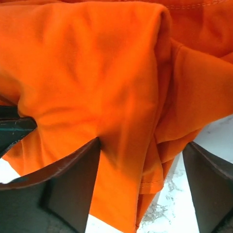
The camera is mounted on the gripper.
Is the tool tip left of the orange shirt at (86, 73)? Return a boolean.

False

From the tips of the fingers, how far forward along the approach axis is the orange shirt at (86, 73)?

Close to 1.1 inches.

